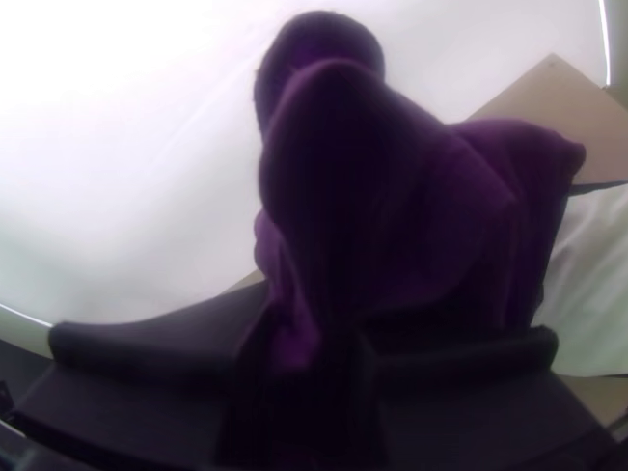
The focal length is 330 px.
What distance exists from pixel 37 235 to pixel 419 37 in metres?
0.862

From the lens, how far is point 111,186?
0.511 m

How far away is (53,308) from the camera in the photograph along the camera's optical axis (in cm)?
82.2

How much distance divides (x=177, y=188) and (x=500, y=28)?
0.627 meters

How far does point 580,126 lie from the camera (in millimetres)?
285

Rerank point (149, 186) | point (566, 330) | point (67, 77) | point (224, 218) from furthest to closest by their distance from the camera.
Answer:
1. point (224, 218)
2. point (149, 186)
3. point (67, 77)
4. point (566, 330)

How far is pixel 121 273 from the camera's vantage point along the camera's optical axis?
2.345ft

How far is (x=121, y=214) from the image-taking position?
56.9 cm

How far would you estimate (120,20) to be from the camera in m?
0.306

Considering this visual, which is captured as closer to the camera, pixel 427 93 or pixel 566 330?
pixel 566 330

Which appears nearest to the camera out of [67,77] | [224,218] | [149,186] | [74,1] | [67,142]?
[74,1]

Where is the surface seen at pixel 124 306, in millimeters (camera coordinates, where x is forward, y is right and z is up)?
(836, -542, -220)

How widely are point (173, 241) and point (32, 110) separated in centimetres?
39.2

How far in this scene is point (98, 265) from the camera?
67.8 centimetres

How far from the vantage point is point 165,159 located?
1.623 ft

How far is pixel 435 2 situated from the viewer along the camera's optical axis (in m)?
0.367

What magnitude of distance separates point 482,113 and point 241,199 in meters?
0.430

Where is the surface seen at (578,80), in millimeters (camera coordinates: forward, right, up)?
(294, 351, 188)

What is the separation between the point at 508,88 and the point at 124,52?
1.747 ft

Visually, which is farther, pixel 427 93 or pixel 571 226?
pixel 427 93

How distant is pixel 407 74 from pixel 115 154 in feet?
1.611

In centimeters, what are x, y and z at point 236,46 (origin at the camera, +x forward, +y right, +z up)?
(38.0, -10.2, 24.8)

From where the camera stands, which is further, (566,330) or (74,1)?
(74,1)
